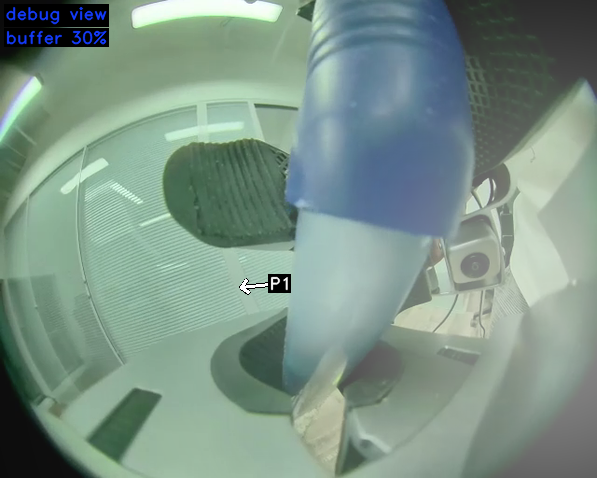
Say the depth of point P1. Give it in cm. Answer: 91.2
